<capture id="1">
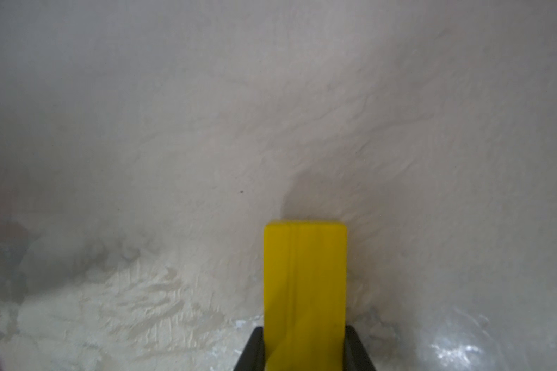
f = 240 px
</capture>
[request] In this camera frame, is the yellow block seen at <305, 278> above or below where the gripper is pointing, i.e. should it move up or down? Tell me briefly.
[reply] That's a move up.
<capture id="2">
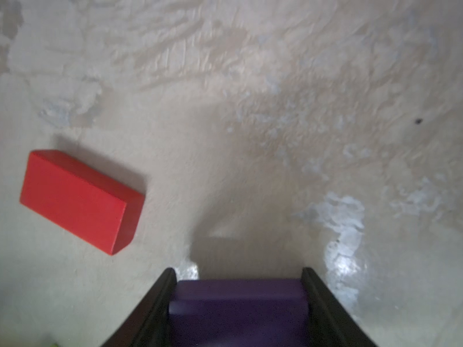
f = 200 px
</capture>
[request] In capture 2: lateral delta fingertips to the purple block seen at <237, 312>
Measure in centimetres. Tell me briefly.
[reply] That's 0.2 centimeters to the left.
